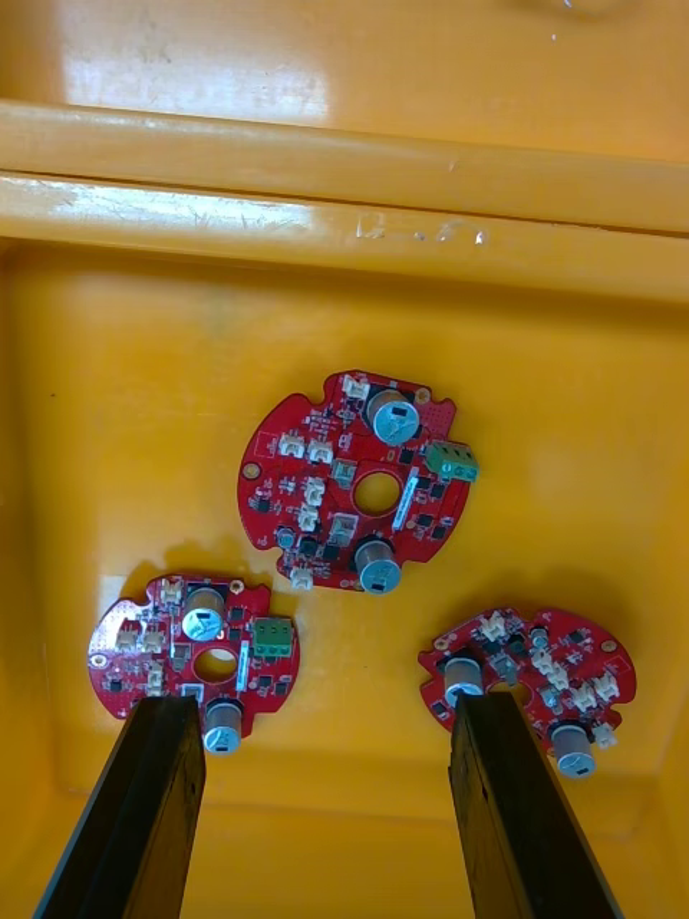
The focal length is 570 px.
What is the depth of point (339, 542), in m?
0.227
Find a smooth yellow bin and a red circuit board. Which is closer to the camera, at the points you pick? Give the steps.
Smooth yellow bin: pixel (204, 221), depth ~ 14.0 cm
Red circuit board: pixel (122, 655), depth ~ 24.3 cm
Compare the depths: 14.0 < 24.3
Closer: smooth yellow bin
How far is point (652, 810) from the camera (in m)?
0.281
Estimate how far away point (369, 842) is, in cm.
28.5
